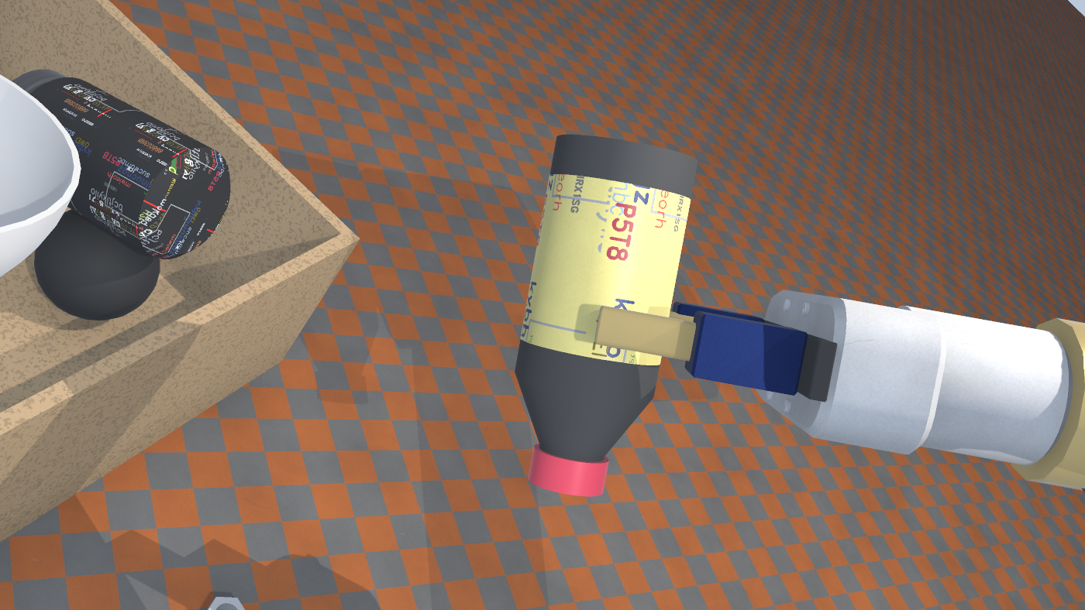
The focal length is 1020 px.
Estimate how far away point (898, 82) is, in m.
1.982
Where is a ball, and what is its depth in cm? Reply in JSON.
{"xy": [93, 270], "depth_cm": 55.6}
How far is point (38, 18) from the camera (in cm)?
63.1
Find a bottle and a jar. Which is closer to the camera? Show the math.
Bottle: at (582, 271), depth ≈ 37.0 cm
Jar: at (136, 168), depth ≈ 51.2 cm
Compare the depths: 37.0 < 51.2
Answer: bottle
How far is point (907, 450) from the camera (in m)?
0.339
